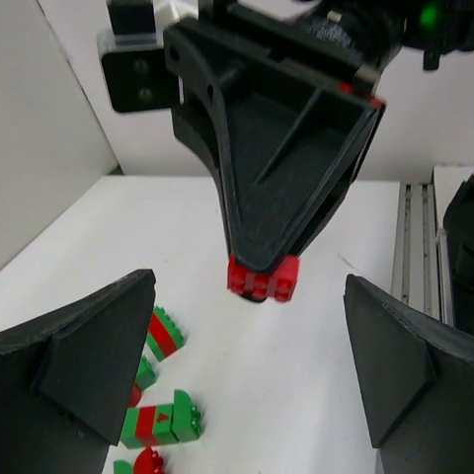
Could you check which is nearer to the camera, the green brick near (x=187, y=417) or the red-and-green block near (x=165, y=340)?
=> The green brick.
